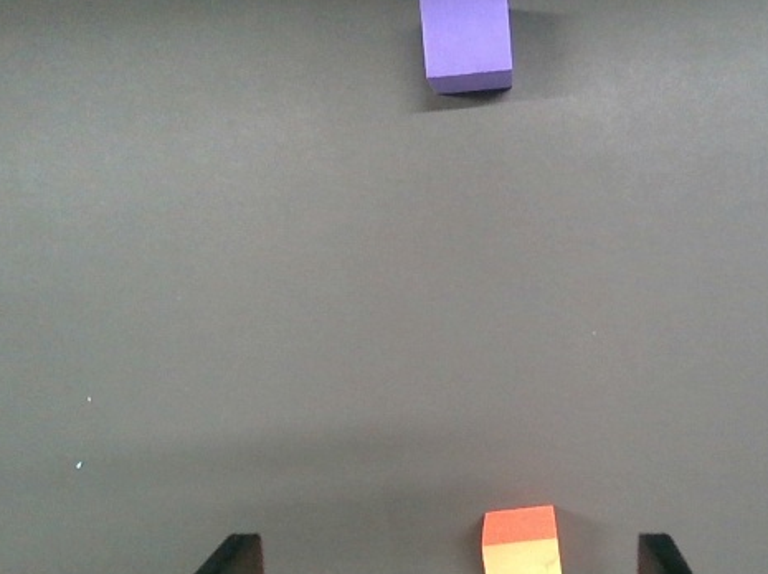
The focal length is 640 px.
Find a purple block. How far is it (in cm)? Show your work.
Pixel: (463, 15)
Endpoints: (423, 41), (508, 34)
Span in pixels = sqrt((508 - 423)^2 + (41 - 34)^2) = 85 px
Actual span ≈ 6.3 cm
Depth = focal length * actual span / span in pixels = 640 * 6.3 / 85 = 47.4 cm
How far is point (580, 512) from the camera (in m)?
0.574
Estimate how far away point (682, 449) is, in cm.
56.0
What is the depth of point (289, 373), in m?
0.563
